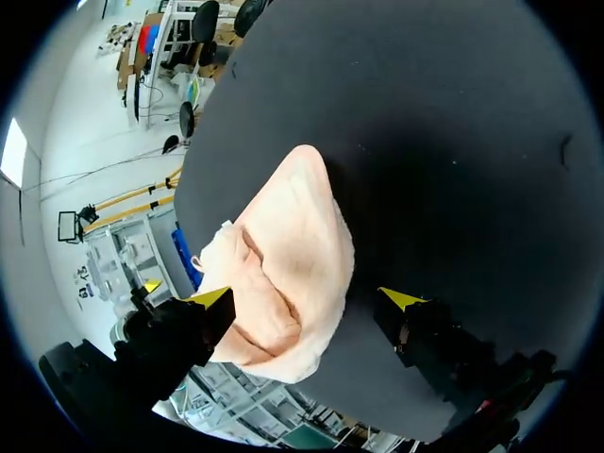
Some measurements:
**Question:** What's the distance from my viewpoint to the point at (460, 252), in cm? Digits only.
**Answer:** 8.5

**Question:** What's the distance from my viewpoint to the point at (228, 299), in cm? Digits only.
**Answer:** 10.0

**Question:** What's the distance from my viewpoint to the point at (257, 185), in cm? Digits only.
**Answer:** 19.4

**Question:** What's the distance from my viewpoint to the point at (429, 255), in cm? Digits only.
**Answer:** 9.9

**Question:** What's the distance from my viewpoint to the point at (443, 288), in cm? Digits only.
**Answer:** 9.7

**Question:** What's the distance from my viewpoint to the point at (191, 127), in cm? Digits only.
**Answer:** 114.7

